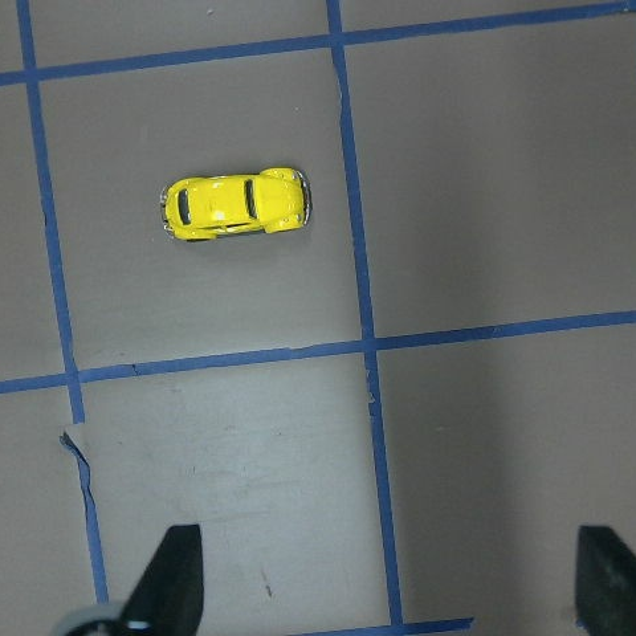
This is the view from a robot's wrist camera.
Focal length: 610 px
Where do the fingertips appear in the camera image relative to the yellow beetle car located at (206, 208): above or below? In the camera image, the fingertips are below the yellow beetle car located at (206, 208).
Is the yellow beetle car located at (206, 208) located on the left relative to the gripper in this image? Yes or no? Yes
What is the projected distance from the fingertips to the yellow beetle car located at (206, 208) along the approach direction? That'd be 31.0 cm.
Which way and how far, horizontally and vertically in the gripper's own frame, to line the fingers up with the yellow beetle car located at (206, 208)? Go 11.1 cm left and 10.9 cm up.
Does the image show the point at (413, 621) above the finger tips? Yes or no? No.
